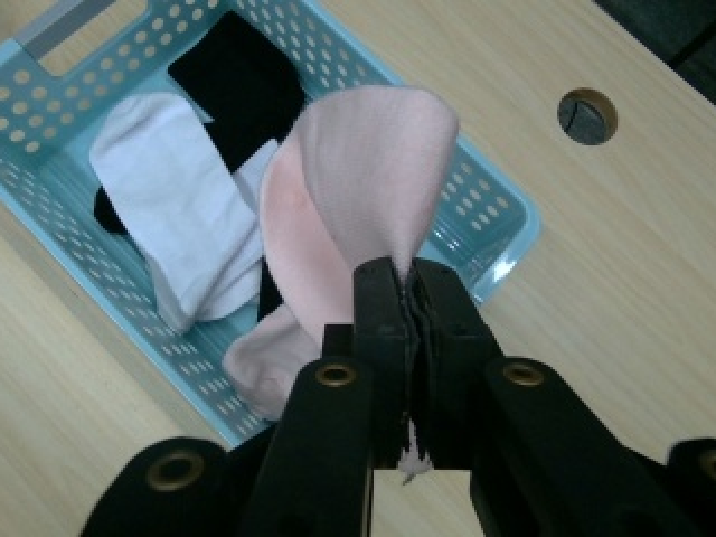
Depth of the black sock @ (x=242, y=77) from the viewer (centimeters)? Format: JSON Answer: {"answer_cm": 36}
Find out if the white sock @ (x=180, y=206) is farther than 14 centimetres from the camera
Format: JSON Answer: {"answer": true}
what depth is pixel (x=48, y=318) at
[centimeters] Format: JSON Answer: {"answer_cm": 33}
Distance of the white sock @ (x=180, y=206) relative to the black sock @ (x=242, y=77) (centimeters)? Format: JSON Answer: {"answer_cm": 11}
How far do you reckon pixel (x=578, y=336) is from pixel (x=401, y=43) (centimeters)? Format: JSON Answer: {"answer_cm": 26}
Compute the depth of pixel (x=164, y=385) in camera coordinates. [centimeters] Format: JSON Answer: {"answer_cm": 33}
